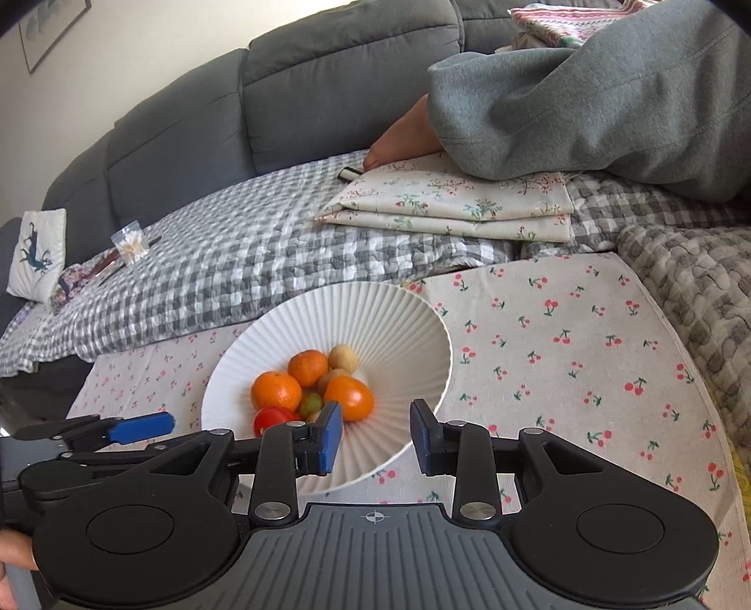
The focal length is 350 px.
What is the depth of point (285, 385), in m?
0.272
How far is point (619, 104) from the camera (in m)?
0.257
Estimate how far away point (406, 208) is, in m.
0.387
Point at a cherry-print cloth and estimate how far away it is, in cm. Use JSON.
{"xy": [564, 346], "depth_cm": 25.8}
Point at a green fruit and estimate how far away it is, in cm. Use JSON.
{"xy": [306, 411], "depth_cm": 26.4}
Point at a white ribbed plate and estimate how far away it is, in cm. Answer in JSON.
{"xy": [400, 339], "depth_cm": 29.7}
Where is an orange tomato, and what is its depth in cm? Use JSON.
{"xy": [356, 399], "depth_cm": 25.3}
